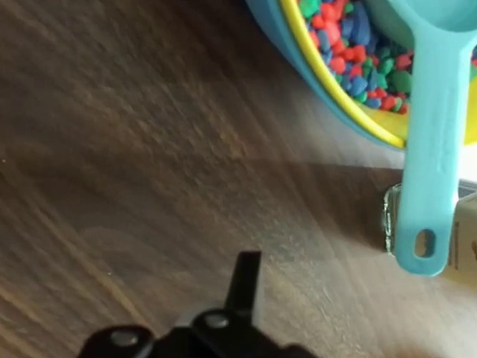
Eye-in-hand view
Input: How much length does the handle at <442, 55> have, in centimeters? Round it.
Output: Approx. 9 centimetres
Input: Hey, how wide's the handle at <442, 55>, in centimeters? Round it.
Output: Approx. 2 centimetres
